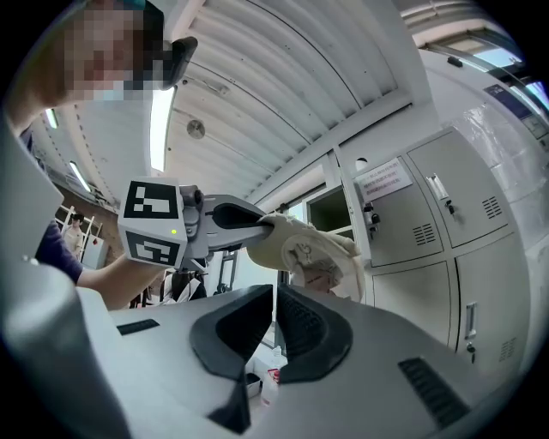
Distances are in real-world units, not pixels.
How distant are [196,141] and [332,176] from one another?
1790 millimetres

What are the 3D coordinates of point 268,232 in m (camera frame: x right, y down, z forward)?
(-0.009, 0.021, 0.198)

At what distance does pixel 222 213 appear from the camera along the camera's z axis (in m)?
0.183

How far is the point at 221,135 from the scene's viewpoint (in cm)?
141.1

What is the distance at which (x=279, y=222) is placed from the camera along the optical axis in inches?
7.23

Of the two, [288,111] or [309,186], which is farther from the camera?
[309,186]

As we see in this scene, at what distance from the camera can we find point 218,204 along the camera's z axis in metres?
0.180

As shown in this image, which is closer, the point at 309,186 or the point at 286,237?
the point at 286,237

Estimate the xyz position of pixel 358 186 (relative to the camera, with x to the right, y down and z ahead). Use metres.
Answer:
(0.385, -0.150, 0.522)

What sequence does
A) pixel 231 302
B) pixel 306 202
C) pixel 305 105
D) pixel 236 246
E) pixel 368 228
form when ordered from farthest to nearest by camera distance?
1. pixel 305 105
2. pixel 306 202
3. pixel 368 228
4. pixel 236 246
5. pixel 231 302

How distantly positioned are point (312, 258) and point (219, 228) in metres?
0.171

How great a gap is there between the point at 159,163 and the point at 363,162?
215.3 centimetres

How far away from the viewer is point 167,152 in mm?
1555

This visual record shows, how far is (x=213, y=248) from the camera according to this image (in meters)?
0.144

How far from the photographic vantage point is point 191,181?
2187 mm

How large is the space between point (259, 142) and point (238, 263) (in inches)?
100.86

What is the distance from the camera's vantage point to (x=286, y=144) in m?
1.530

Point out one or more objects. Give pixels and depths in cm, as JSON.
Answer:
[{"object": "white notice", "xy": [385, 180], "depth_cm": 42.9}]
